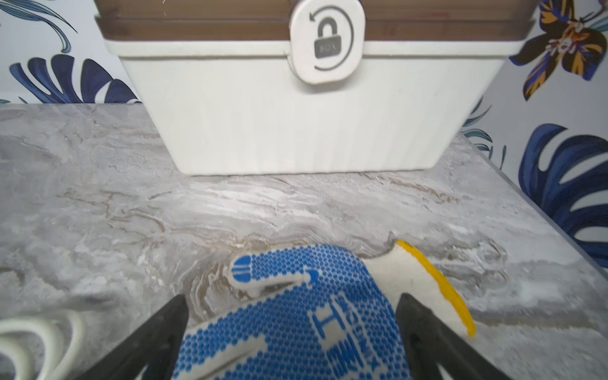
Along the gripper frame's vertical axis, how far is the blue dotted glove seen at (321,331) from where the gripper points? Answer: Down by 5.9 centimeters.
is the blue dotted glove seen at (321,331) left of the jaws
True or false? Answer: False.
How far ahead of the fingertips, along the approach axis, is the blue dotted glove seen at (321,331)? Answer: Around 2.6 centimeters.
